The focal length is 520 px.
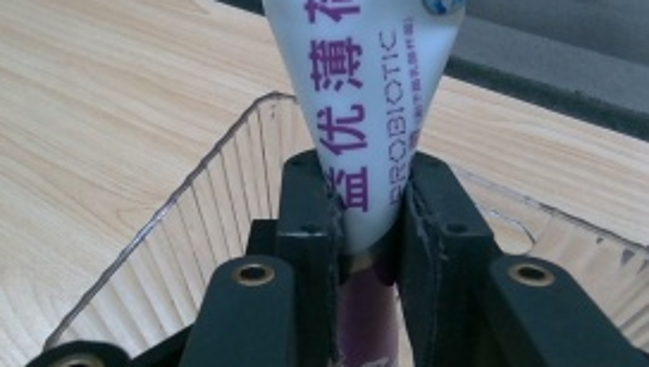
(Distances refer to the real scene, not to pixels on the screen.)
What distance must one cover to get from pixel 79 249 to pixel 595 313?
0.238 meters

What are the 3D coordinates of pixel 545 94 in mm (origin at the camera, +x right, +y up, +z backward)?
(551, 224, -1293)

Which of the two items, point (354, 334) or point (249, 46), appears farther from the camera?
point (249, 46)

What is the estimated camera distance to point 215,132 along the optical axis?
30.1 cm

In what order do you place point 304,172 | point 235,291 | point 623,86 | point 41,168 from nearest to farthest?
point 235,291, point 304,172, point 41,168, point 623,86

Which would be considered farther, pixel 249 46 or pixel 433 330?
pixel 249 46

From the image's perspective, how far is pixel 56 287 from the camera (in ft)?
0.771

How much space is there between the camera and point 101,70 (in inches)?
13.16

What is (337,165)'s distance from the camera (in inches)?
3.38

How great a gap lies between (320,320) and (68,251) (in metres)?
0.207

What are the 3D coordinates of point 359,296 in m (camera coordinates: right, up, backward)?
(0.006, -0.020, -0.093)

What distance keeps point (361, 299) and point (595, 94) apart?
1400mm

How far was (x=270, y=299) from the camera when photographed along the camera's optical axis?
66mm

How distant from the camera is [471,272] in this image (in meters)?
0.076

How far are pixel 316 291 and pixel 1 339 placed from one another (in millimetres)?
201

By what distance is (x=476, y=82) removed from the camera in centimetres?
131.2

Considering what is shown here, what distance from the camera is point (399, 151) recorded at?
0.085 meters

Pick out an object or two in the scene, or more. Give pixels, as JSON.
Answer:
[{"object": "white toothpaste tube", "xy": [366, 29]}, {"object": "clear plastic box", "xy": [170, 244]}]
